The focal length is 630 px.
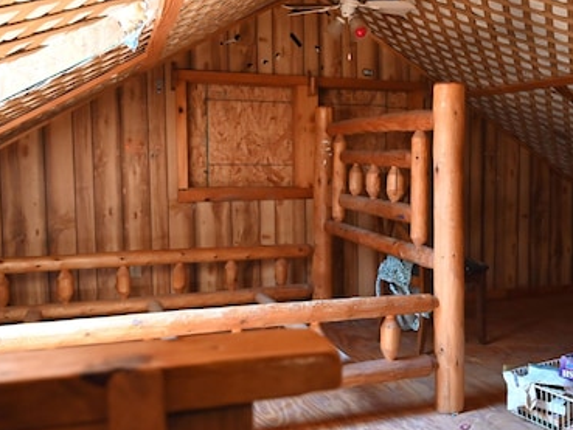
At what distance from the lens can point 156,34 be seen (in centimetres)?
273

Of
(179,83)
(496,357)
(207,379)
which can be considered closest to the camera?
(207,379)

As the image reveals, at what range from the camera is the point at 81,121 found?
4.67 m

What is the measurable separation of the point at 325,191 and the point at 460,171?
1.68 metres

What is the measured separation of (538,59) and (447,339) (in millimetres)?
2142

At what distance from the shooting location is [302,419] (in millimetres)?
3166

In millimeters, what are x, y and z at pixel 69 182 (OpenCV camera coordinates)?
(-1540, -236, 4697)

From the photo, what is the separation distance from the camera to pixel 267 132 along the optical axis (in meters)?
5.11

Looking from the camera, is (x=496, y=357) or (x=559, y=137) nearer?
(x=496, y=357)

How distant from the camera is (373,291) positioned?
5.50m

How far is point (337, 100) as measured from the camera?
17.2ft

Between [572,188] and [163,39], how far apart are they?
14.4 ft

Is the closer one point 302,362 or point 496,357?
point 302,362

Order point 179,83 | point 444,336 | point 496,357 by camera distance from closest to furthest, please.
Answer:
1. point 444,336
2. point 496,357
3. point 179,83

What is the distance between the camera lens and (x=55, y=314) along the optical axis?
423cm

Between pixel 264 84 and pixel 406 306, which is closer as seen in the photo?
pixel 406 306

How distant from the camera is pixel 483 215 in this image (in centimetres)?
561

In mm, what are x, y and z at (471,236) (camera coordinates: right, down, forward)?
(1674, 198, 5574)

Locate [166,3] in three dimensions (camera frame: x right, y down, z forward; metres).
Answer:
(-0.40, -0.72, 2.18)

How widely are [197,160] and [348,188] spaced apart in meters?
1.25

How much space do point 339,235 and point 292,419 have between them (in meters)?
1.52

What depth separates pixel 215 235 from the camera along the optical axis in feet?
16.4

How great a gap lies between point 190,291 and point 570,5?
330 cm
